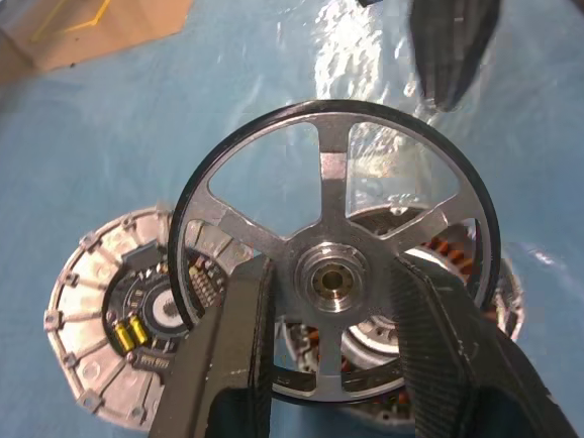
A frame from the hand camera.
Input: How far would I have to move to get from the surface at 466,207 to the spoked rotor @ 334,260 in a straight line?
Output: 3.9cm
Input: Give an estimate of the distance between the surface at 276,179 and the surface at 242,65.
Output: 16.3cm
Input: Let me know the depth of the spoked rotor @ 334,260.
Output: 10.1cm
